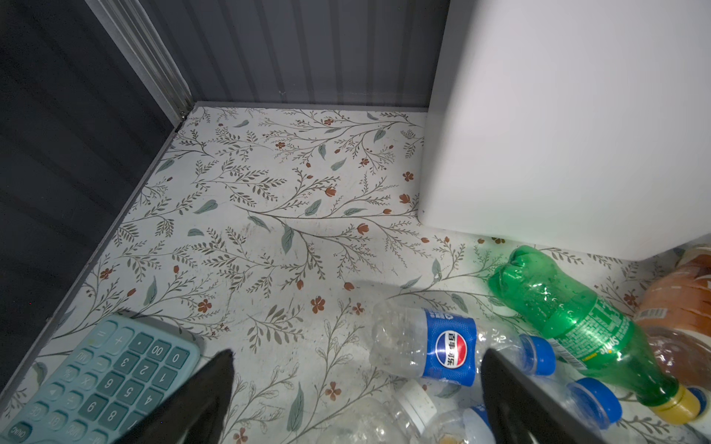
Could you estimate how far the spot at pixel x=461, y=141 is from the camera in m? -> The spot at pixel x=461, y=141 is at a depth of 0.199 m.
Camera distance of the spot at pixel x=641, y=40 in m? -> The z-distance from the camera to the spot at pixel x=641, y=40 is 0.125 m.
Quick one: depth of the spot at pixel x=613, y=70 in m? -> The spot at pixel x=613, y=70 lies at roughly 0.138 m from the camera.
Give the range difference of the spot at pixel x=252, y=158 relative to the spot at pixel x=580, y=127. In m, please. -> The range offset of the spot at pixel x=252, y=158 beyond the spot at pixel x=580, y=127 is 0.225 m.
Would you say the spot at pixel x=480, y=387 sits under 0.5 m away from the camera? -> yes
